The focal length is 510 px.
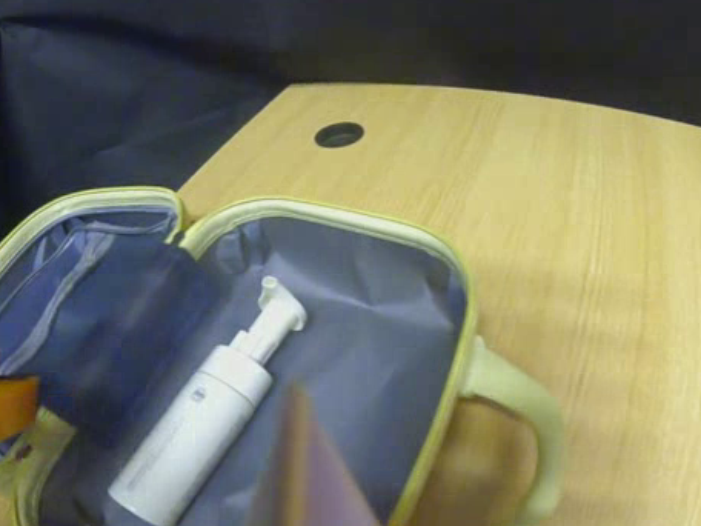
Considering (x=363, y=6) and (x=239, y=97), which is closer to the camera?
(x=363, y=6)

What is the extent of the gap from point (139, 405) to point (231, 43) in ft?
1.716

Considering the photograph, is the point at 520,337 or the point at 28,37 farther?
the point at 28,37

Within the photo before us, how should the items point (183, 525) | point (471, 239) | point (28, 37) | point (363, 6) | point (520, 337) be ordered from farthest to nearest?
1. point (28, 37)
2. point (363, 6)
3. point (471, 239)
4. point (520, 337)
5. point (183, 525)

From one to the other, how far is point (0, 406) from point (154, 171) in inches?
23.42

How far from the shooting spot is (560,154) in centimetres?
44.4

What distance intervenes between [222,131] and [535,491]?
2.214 feet

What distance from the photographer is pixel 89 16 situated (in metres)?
0.545

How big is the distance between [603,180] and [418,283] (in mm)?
233

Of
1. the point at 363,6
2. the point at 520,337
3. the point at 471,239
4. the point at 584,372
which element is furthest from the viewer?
the point at 363,6

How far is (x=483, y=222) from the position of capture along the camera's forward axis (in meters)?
0.400

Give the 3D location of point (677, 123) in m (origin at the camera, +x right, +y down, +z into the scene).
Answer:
(0.373, -0.195, 0.453)

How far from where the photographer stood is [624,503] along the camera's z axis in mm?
220

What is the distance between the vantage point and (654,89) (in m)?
0.419

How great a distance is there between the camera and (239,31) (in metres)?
0.551

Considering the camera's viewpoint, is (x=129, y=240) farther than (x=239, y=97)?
No

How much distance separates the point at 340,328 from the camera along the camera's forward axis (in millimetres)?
346

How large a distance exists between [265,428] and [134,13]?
60.9 cm

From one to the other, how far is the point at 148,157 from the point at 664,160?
69.2 cm

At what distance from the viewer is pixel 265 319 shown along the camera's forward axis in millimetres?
329

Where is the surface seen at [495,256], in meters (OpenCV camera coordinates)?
(0.113, -0.008, 0.372)

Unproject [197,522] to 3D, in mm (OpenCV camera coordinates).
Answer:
(-91, 174, 247)

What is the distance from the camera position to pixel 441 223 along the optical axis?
0.409 m
